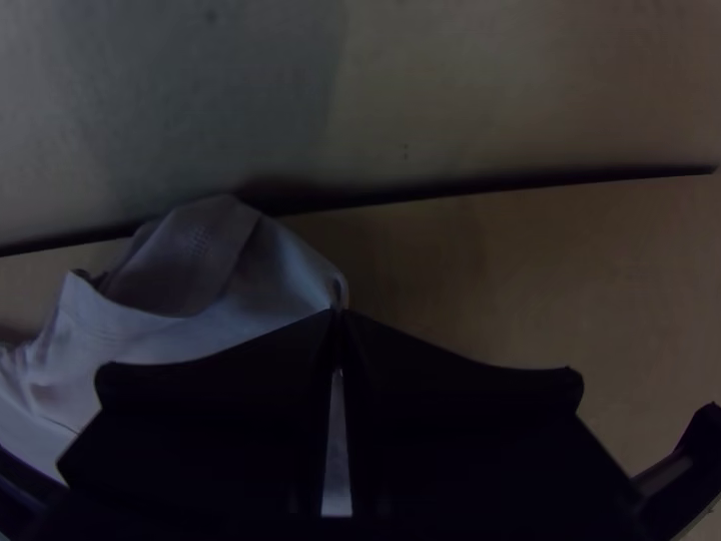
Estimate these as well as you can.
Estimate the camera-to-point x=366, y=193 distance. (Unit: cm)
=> 15.1
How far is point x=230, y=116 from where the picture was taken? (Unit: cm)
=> 10.4
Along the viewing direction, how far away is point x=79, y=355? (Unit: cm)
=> 10.9
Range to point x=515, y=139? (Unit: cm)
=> 13.0
